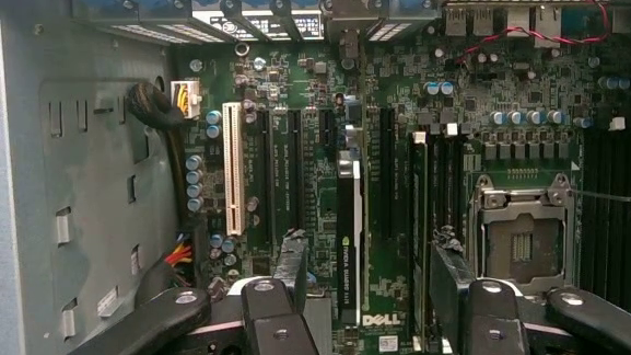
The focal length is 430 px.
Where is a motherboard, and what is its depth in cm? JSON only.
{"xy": [395, 147], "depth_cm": 29.3}
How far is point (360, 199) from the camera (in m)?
0.22
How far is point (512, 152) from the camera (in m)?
0.29
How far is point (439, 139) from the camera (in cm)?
28.9
